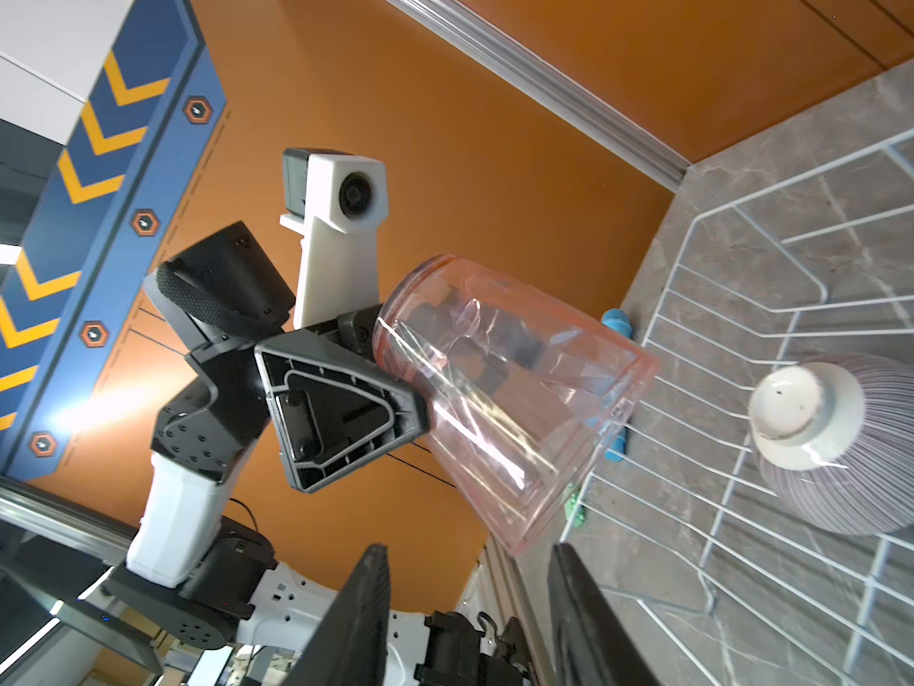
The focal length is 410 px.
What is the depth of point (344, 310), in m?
0.226
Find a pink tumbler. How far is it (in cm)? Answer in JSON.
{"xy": [531, 381], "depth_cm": 12.8}
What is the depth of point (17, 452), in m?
0.682
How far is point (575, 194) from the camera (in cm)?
76.9
